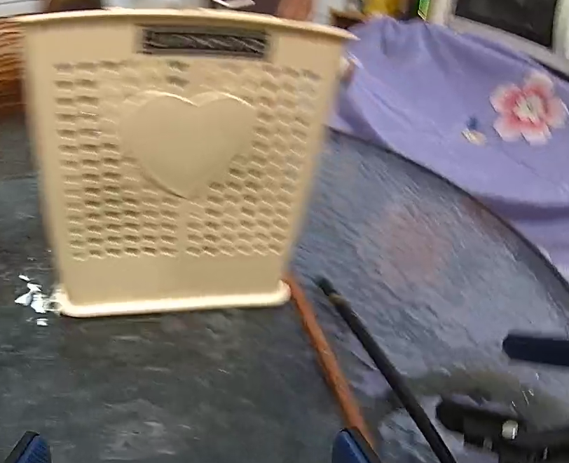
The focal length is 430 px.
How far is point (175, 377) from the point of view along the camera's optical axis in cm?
19.2

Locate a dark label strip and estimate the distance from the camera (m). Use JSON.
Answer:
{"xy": [205, 40], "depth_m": 0.159}

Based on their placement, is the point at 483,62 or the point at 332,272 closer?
the point at 332,272

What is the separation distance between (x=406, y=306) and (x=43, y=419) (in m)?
0.233

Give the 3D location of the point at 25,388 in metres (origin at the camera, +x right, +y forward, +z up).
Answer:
(-0.119, 0.163, -0.071)

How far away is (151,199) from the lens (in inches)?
7.55

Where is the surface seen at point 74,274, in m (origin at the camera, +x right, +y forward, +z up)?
(-0.105, 0.198, -0.019)

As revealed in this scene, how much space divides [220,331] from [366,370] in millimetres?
83

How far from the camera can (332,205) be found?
398 millimetres

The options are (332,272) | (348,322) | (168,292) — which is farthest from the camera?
(332,272)

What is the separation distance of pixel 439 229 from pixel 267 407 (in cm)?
28.8

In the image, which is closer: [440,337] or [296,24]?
[296,24]

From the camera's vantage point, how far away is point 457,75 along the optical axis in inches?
33.76

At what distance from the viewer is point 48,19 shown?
0.129 meters

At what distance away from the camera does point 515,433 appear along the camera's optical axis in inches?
5.70

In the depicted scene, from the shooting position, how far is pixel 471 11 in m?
0.902

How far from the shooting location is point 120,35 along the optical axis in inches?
5.75

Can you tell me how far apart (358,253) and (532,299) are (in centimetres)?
17.7

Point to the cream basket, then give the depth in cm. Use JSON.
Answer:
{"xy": [181, 161], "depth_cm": 18.4}
